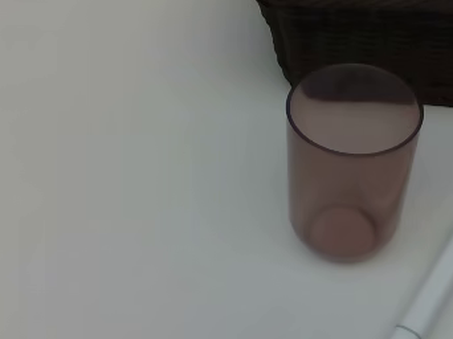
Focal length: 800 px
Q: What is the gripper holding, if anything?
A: No gripper fingers are clearly visible, and nothing is seen being held.
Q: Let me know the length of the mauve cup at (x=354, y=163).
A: about 11 centimeters
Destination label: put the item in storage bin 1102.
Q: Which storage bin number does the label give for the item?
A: The label gives storage bin 1102.
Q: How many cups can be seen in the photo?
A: There is one cup.
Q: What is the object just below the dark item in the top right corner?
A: It is a see-through, brownish-pink cup.
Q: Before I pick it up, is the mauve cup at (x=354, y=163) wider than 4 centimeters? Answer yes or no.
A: yes
